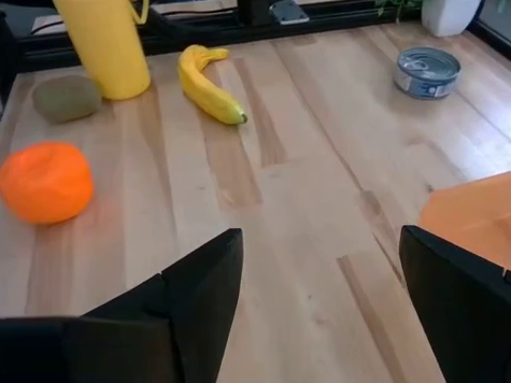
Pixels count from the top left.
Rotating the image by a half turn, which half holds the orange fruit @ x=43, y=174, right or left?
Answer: right
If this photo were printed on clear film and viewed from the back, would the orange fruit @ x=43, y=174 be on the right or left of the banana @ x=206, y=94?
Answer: right
